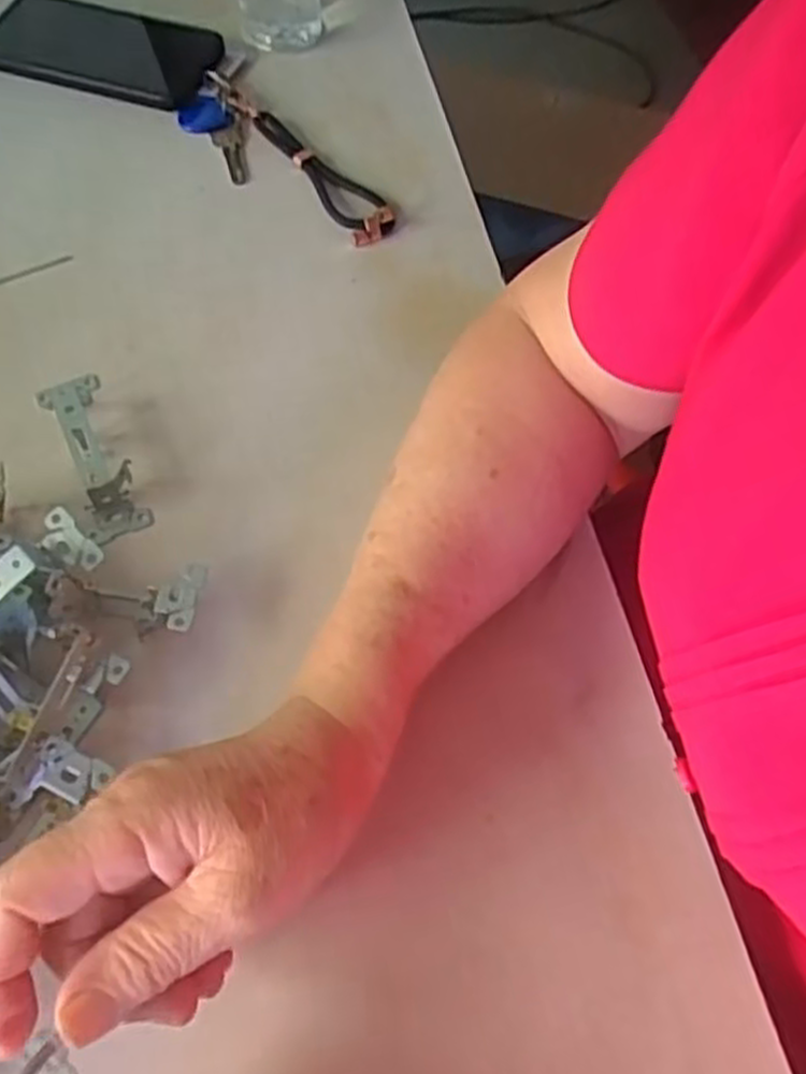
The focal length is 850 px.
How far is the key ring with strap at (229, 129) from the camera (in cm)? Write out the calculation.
Opposite edges: (205, 72), (377, 243)
True size ≈ 15.8 cm
Size in pixels = √((377 − 205)² + (243 − 72)²) = 243 px
Distance = focal length × true size ÷ size in pixels = 850 × 15.8 ÷ 243 = 55.3 cm
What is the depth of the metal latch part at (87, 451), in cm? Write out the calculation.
Opposite edges: (63, 383), (124, 535)
True size ≈ 8.5 cm
Size in pixels = √((124 − 63)² + (535 − 383)²) = 164 px
Distance = focal length × true size ÷ size in pixels = 850 × 8.5 ÷ 164 = 44.1 cm
